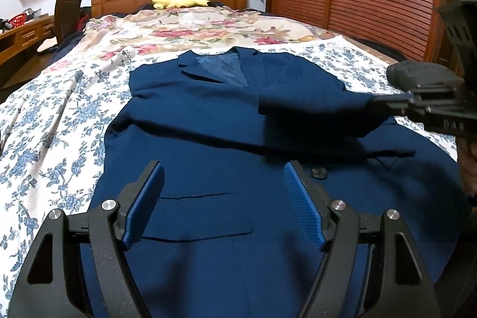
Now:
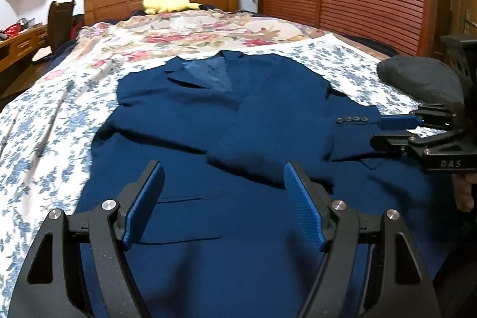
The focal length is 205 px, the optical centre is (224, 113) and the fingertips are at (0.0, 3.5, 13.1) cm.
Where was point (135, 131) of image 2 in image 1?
[153, 123]
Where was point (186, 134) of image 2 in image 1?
[205, 127]
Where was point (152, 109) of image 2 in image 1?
[167, 101]
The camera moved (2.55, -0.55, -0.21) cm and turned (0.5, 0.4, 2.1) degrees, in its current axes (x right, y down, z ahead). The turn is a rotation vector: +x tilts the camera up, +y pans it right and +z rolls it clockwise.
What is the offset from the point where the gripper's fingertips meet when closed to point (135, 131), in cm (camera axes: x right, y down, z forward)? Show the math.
In image 1: (153, 123)
Lens distortion: too large to triangulate
Depth: about 26.0 cm
Right of the camera: about -12.1 cm
Down from the camera: about 2.4 cm
Offset = (right, down, depth) - fingertips = (-12.1, 2.4, 26.0) - (0.0, 3.5, 13.1) = (-12.1, -1.1, 12.9) cm
Between the fingers? no
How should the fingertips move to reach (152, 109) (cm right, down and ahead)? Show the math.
In image 1: (167, 101)
Lens distortion: too large to triangulate
Depth: about 30.8 cm
Right of the camera: about -11.4 cm
Down from the camera: about -0.7 cm
Offset = (right, down, depth) - fingertips = (-11.4, -0.7, 30.8) - (0.0, 3.5, 13.1) = (-11.4, -4.2, 17.7) cm
Between the fingers? no
